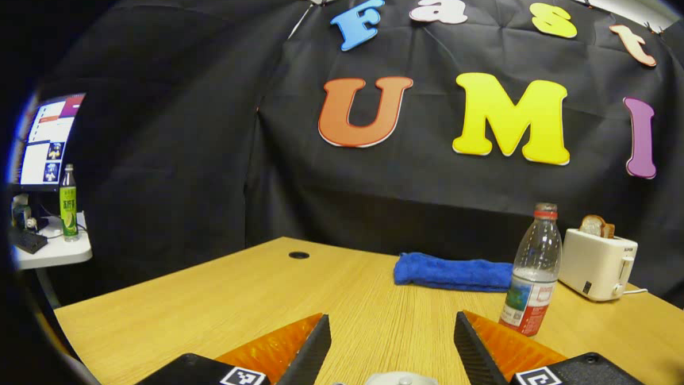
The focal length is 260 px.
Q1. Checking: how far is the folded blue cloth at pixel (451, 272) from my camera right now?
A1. Estimated at 462 mm.

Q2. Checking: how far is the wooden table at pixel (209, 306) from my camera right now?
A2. Estimated at 302 mm.

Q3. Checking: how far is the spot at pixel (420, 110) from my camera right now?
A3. Estimated at 683 mm.

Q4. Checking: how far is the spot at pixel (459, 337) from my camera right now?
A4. Estimated at 108 mm.

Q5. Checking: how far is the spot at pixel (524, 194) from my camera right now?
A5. Estimated at 525 mm.

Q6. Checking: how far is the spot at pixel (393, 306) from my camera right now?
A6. Estimated at 362 mm.

